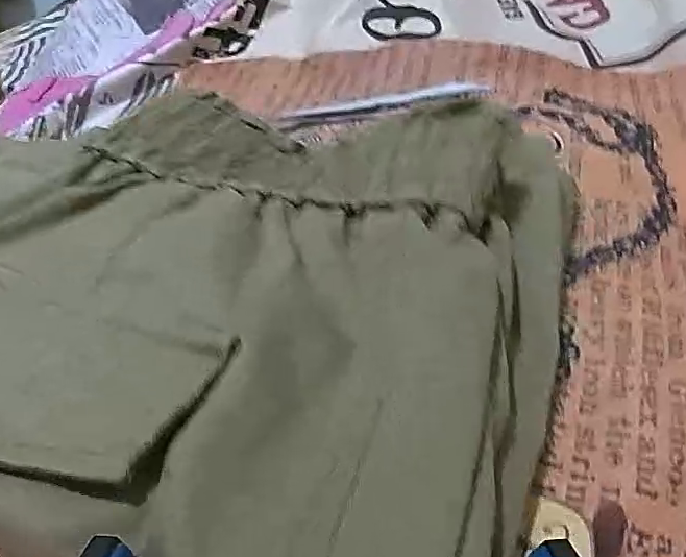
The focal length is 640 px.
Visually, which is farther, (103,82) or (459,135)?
(103,82)

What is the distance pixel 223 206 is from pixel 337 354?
7.1 cm

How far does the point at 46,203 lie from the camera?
0.212 meters

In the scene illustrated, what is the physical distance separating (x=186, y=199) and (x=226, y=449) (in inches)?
4.00

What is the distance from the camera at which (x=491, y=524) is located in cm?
11.4

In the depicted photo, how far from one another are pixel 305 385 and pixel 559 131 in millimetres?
202

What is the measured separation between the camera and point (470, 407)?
132 millimetres

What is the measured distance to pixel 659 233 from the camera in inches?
8.75

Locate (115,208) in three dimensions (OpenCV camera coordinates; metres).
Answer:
(-0.076, -0.026, 0.208)

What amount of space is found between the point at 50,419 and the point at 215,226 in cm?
7.5

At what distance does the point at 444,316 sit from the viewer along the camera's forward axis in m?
0.151

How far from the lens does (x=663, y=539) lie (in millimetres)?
129

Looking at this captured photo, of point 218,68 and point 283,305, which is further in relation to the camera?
point 218,68

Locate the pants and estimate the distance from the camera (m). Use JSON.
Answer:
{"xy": [243, 367], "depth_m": 0.140}

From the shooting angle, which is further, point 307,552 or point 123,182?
point 123,182

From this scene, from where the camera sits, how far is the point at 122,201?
0.210 meters

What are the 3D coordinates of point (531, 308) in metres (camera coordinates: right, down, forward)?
(0.050, 0.007, 0.167)

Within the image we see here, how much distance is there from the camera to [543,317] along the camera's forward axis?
0.546 ft
